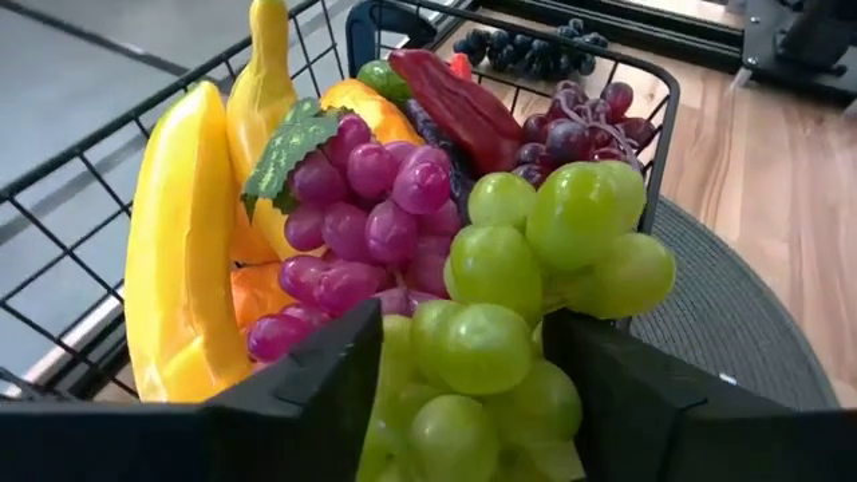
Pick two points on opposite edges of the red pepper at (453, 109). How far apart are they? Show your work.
Real span ≈ 3.2 cm
Edge pixels: (436, 124), (481, 86)
Span in pixels = sqrt((481 - 436)^2 + (124 - 86)^2) = 59 px
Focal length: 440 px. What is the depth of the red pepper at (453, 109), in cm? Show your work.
Distance = focal length * real span / span in pixels = 440 * 3.2 / 59 = 23.9 cm
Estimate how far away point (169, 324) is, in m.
0.164
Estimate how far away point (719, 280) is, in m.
0.300
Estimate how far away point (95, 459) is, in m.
0.034
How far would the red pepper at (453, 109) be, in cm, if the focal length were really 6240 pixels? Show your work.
Distance = focal length * real span / span in pixels = 6240 * 3.2 / 59 = 338.4 cm
